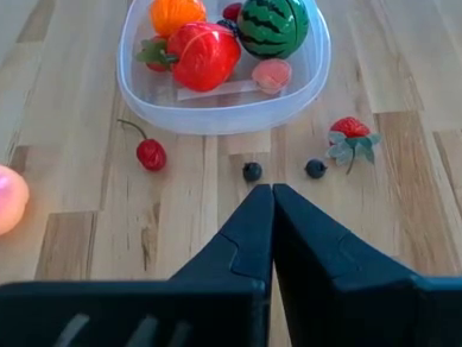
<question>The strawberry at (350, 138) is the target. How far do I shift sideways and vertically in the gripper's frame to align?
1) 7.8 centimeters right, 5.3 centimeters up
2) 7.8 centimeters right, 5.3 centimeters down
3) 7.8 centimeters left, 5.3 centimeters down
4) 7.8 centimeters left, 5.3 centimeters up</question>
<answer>2</answer>
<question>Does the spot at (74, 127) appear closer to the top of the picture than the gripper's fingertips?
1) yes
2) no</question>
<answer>1</answer>
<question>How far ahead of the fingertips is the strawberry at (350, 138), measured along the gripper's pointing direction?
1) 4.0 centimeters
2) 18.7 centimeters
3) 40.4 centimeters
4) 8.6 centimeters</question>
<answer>2</answer>
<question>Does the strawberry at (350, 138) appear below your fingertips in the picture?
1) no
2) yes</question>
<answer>1</answer>
